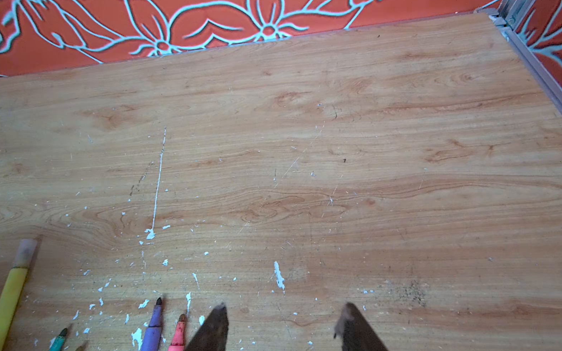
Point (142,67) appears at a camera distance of 49.5 cm.
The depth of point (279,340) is 23.2 cm.
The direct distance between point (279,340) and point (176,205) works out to 20.2 cm.
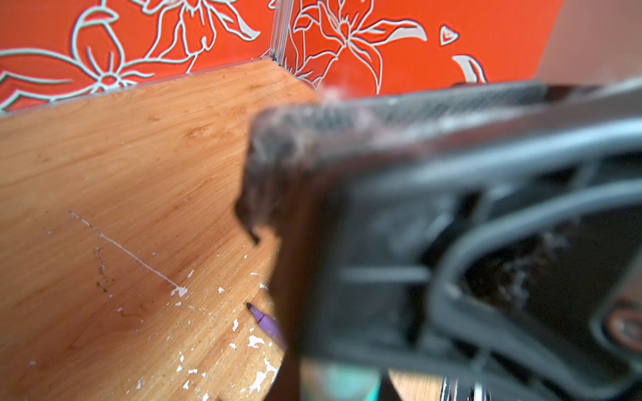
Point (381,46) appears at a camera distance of 59.1 cm.
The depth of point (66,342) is 22.0 cm.
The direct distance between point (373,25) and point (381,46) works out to 5.0 cm.
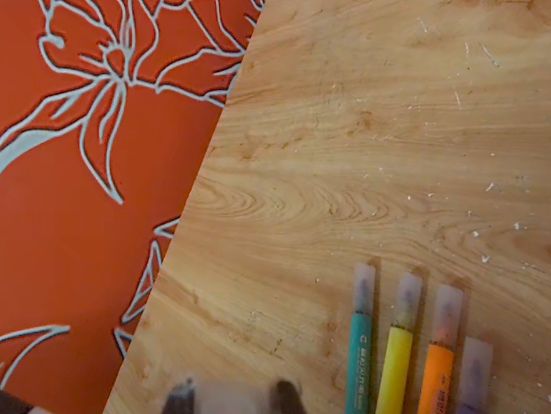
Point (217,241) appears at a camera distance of 60.3 cm.
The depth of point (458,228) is 37.1 cm.
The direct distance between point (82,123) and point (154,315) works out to 24.9 cm.
